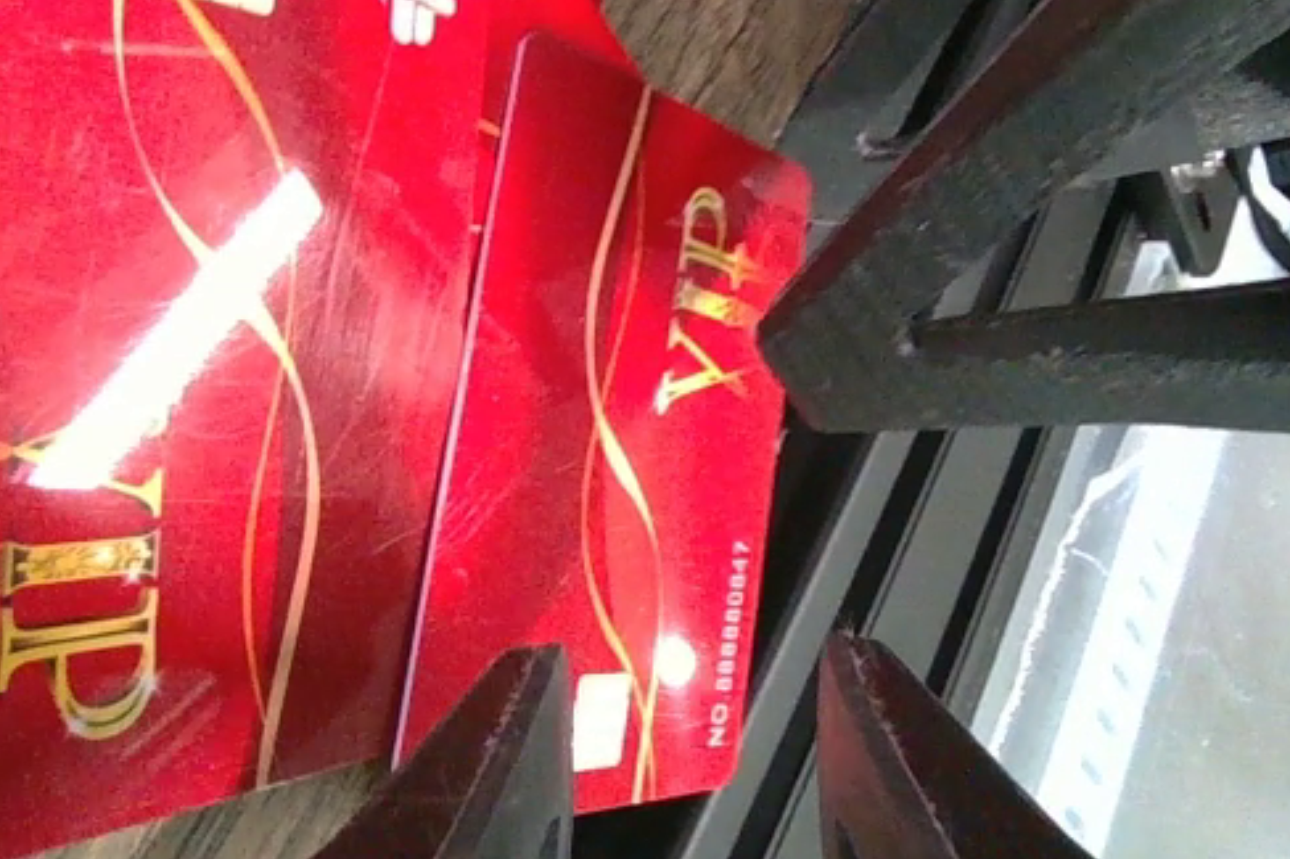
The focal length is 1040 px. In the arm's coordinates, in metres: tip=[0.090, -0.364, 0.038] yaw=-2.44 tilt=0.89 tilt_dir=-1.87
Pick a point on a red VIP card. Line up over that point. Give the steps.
Red VIP card: pixel (606, 498)
Where the gripper would land: (522, 647)
Gap right in the image ≈ 0.012 m
Gap up in the image ≈ 0.015 m
Image right, in the arm's axes = (cos(yaw), sin(yaw)) = (cos(-2.44), sin(-2.44)) = (-0.764, -0.645)
Image up, in the arm's axes = (-sin(yaw), cos(yaw)) = (0.645, -0.764)
Move = gap right × image right + gap up × image up = 0.012 × (-0.764, -0.645) + 0.015 × (0.645, -0.764) = (0.001, -0.019) m
Goal = tip + move = (0.090, -0.364) + (0.001, -0.019) = (0.091, -0.383) m
Distance to move = √(0.001² + (-0.019)²) = 0.019 m
Lined up already (within 0.02 m)? 0.019 < 0.02, so yes
